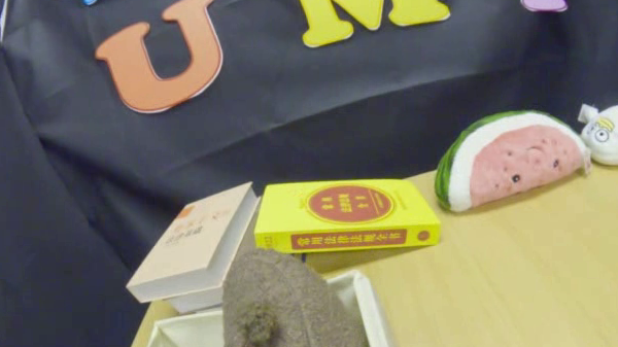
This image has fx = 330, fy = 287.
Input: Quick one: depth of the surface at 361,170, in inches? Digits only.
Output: 31.6
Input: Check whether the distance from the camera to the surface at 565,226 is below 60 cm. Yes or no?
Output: yes
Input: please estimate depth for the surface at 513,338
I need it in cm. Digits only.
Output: 25.7
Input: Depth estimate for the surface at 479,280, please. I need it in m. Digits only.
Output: 0.359
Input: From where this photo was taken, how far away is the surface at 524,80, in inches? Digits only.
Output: 27.7
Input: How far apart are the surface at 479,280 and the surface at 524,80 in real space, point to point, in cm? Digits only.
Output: 66.3
